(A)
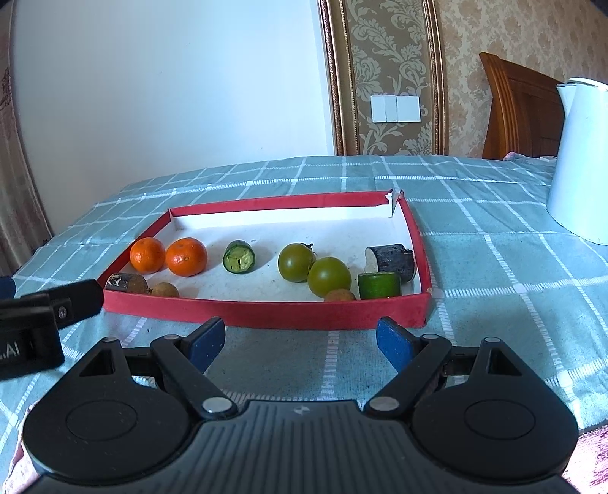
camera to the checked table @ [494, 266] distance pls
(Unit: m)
It's 0.244 m away.
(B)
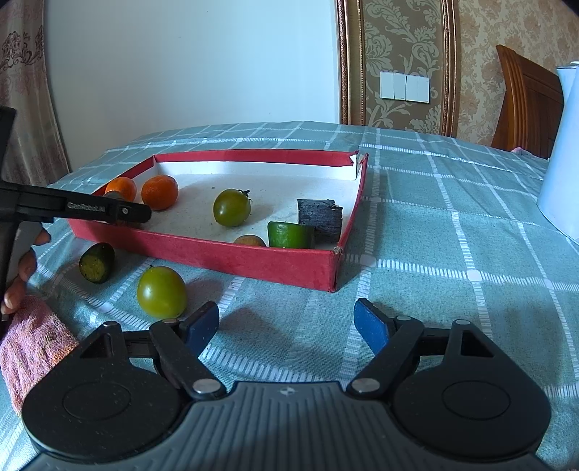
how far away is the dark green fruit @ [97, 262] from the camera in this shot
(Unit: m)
I'd estimate 0.190 m.
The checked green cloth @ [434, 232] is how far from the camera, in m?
0.227 m, roughly.
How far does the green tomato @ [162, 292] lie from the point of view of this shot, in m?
About 0.151 m from the camera.
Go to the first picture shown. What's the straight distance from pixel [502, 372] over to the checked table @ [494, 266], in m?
~0.223 m
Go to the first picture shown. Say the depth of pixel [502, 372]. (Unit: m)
I'd say 0.068 m.
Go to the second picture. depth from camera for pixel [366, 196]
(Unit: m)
0.289 m or so.
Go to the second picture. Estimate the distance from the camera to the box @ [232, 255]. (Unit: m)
The box @ [232, 255] sits about 0.179 m away.
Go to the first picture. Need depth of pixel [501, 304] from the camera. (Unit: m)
Depth: 0.201 m.
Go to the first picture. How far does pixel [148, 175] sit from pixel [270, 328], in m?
Close to 0.915 m.
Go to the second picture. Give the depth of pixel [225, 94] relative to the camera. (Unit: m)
0.828 m.
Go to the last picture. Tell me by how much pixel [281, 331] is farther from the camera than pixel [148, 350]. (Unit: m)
0.075 m behind.
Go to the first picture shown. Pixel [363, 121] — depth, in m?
About 0.804 m from the camera.
